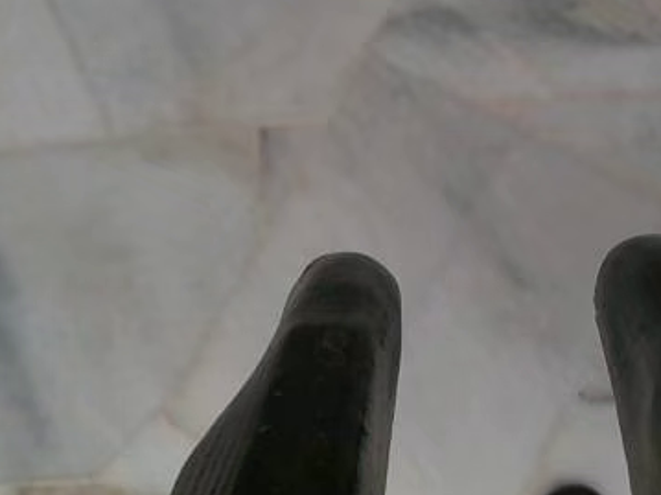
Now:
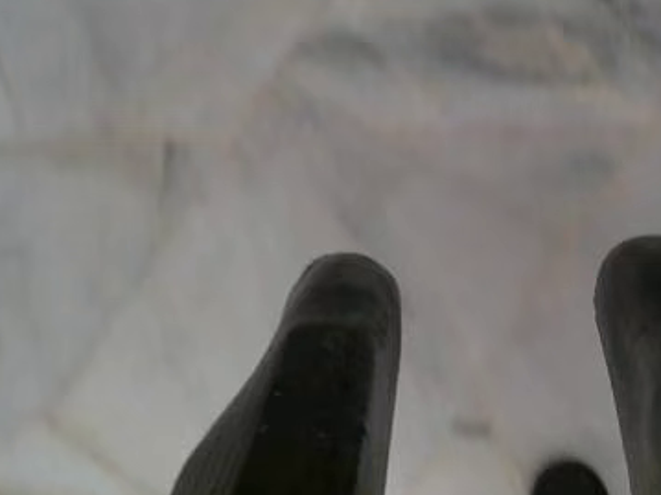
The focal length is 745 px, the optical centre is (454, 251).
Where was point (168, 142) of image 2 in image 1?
[262, 128]
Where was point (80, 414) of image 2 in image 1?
[198, 407]
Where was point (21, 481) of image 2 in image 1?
[145, 476]
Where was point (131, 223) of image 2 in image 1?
[232, 212]
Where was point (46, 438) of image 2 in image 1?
[167, 433]
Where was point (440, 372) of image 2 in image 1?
[560, 342]
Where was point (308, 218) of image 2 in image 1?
[413, 195]
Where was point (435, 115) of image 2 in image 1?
[534, 83]
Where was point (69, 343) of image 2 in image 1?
[180, 336]
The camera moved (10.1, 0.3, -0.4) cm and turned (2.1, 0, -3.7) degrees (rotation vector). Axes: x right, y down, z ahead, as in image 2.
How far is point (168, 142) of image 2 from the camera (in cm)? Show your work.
In image 1: (262, 128)
Lens distortion: small
With the camera's turn undone = (262, 128) rotated by (-2.1, 0, 3.7) degrees = (270, 144)
Disparity in x = 270 - 168 = 102 px
Pixels from centre = 270 - 454 = -184 px
Depth = (focal length × move right - pixels from centre × move ahead) / disparity = (745 × 10.1 - (-184) × (-0.4)) / 102 = (7524.5 - 73.6) / 102 = 7450.9 / 102 = 73.0 cm
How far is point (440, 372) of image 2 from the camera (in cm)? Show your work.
In image 1: (560, 342)
Lens distortion: small
With the camera's turn undone = (560, 342) rotated by (-2.1, 0, 3.7) degrees = (554, 377)
Disparity in x = 554 - 440 = 114 px
Pixels from centre = 554 - 454 = 100 px
Depth = (focal length × move right - pixels from centre × move ahead) / disparity = (745 × 10.1 - 100 × (-0.4)) / 114 = (7524.5 - (-40)) / 114 = 7564.5 / 114 = 66.4 cm
